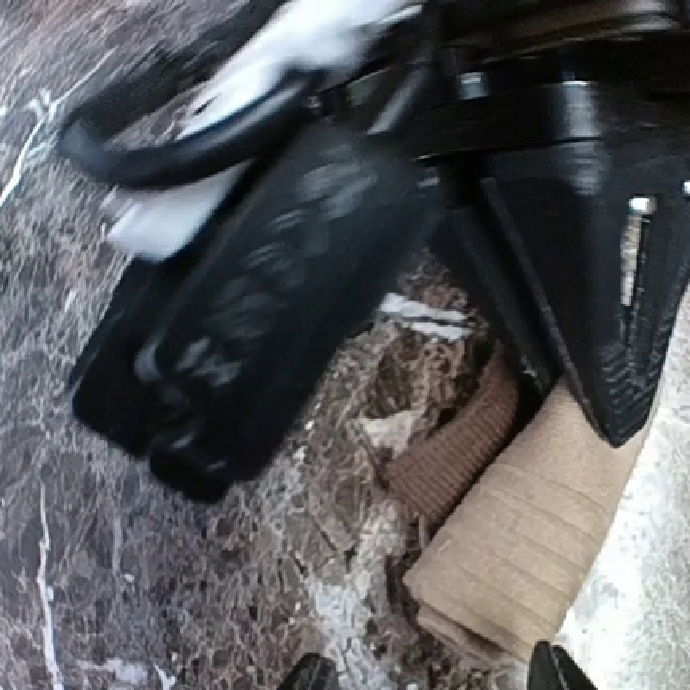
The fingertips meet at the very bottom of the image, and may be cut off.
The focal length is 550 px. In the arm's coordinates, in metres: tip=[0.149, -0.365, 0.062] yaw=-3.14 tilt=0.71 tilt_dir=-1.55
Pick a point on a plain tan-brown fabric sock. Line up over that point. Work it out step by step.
Plain tan-brown fabric sock: at (496, 580)
Going straight down, the gripper lands at: (437, 637)
Offset right in the picture ≈ 0.014 m
Offset up in the picture ≈ 0.016 m
Picture right, in the arm's axes = (cos(yaw), sin(yaw)) = (cos(-3.14), sin(-3.14)) = (-1.000, -0.002)
Picture up, in the arm's axes = (-sin(yaw), cos(yaw)) = (0.002, -1.000)
Move = offset right * picture right + offset up * picture up = 0.014 * (-1.000, -0.002) + 0.016 * (0.002, -1.000) = (-0.014, -0.016) m
Target = tip + move = (0.149, -0.365) + (-0.014, -0.016) = (0.135, -0.381) m
Length of the move = sqrt((-0.014)^2 + (-0.016)^2) = 0.021 m
Lined up before moving (within 0.02 m)? 0.021 >= 0.02, so no
